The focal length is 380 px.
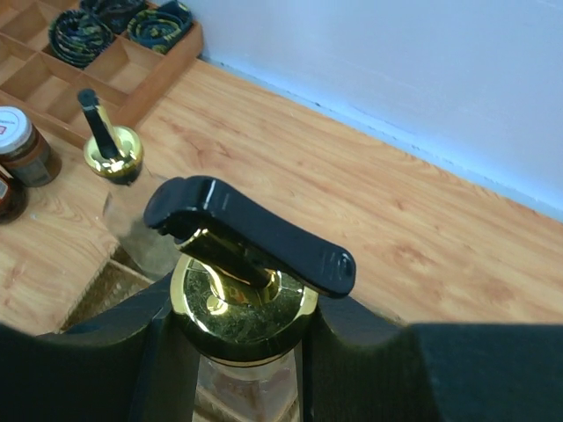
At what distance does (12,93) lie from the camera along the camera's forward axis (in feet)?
1.722

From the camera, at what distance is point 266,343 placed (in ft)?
0.302

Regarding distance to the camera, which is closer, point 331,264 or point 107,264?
point 331,264

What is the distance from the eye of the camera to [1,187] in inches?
16.96

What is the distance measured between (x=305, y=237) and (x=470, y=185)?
538 mm

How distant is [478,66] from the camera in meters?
0.441

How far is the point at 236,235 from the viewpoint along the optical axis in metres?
0.075

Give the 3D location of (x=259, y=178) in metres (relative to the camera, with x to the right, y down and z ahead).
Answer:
(-0.032, -0.046, 0.528)

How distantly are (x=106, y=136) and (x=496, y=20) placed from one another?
40.0 cm

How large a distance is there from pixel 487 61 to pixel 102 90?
507 mm

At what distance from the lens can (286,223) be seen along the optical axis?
0.081 m

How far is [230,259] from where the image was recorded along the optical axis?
0.083 meters

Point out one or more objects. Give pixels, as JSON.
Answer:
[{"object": "clear gold-spouted bottle", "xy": [244, 304]}]

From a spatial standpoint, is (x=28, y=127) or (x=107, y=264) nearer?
(x=107, y=264)

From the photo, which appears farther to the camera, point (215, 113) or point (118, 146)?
point (215, 113)

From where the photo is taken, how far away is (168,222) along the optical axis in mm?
74

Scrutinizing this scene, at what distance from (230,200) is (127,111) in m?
0.505

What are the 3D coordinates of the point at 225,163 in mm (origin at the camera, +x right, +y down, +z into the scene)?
(-80, -67, 535)
